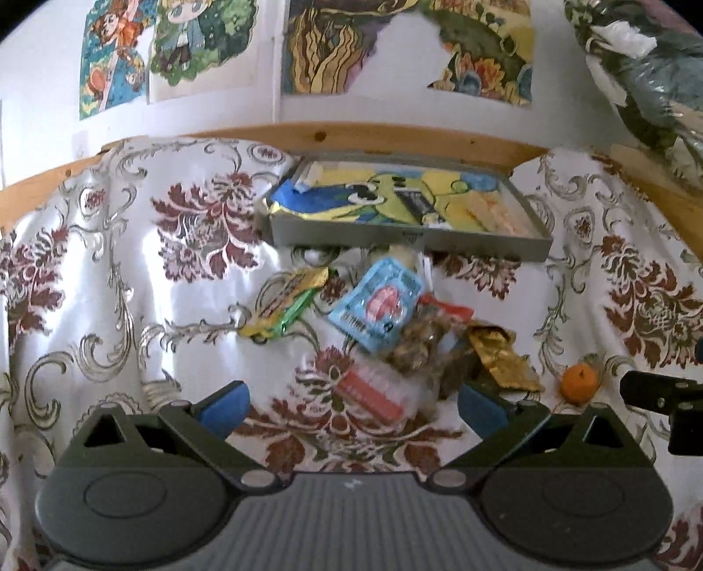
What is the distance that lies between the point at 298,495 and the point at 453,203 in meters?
0.495

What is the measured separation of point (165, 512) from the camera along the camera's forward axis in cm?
4.3

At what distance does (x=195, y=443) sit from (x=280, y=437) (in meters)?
0.120

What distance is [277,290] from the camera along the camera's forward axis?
355 millimetres

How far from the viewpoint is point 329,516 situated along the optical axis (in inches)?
1.92

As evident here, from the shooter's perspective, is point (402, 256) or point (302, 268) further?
point (302, 268)

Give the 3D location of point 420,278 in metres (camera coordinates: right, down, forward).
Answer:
(0.070, -0.028, 0.344)

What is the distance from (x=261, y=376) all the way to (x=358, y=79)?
1.896 feet

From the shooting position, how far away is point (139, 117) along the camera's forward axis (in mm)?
528

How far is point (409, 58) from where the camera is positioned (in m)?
0.506

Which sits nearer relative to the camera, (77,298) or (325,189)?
(77,298)

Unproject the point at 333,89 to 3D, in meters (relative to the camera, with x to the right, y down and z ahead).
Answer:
(-0.041, -0.424, 0.542)

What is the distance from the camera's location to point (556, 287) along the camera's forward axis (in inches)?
13.56

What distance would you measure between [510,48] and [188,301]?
0.759 meters

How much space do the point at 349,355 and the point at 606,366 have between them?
10.10 inches

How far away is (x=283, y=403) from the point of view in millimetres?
244

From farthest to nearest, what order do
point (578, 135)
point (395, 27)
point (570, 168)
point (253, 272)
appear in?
point (578, 135) → point (395, 27) → point (570, 168) → point (253, 272)

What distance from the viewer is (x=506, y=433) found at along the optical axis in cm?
7.6

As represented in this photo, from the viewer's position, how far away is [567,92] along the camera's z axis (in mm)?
509

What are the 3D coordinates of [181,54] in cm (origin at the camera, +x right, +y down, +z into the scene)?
(-37.0, -53.5, 46.7)

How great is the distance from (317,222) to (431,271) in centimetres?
14.1

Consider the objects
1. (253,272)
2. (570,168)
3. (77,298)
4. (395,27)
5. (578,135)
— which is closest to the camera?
(77,298)
